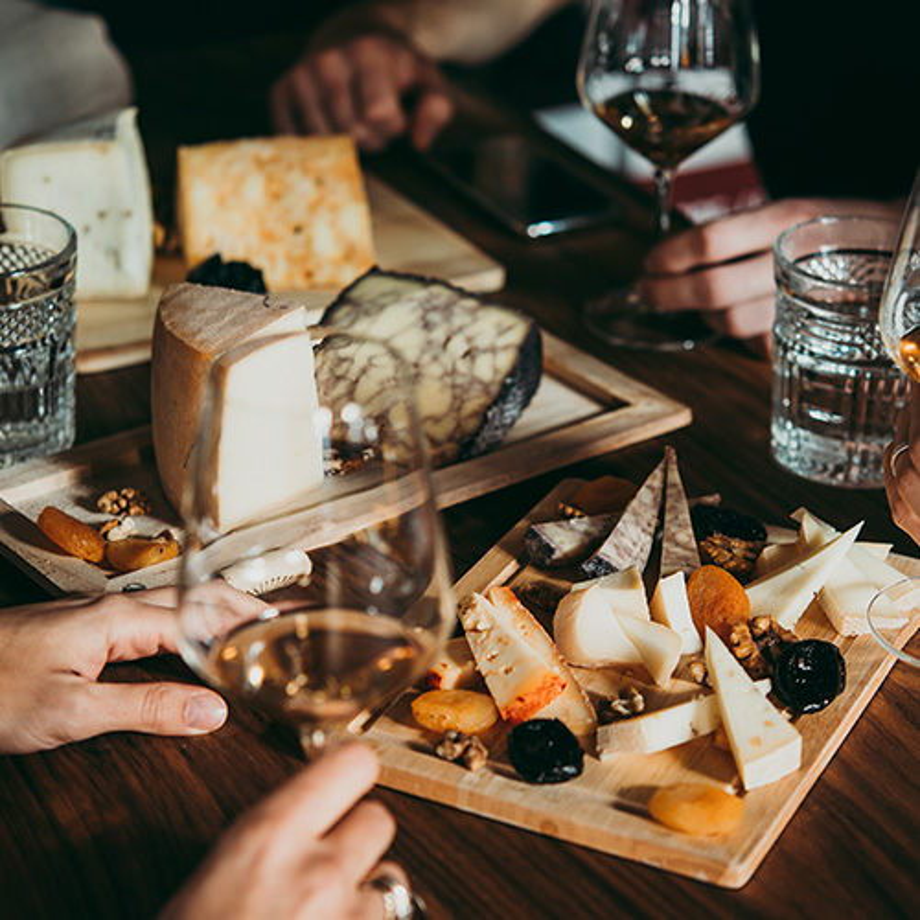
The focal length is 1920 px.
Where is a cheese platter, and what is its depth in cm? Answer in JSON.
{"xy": [391, 241], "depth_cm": 95.5}
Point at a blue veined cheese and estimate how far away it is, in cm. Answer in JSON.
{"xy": [446, 357], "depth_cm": 77.8}
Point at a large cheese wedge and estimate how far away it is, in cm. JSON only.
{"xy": [192, 361], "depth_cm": 70.4}
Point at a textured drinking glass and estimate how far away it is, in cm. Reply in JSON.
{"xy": [834, 352], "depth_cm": 74.4}
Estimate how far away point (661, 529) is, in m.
0.703
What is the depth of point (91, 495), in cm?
74.2
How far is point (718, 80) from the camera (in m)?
0.851
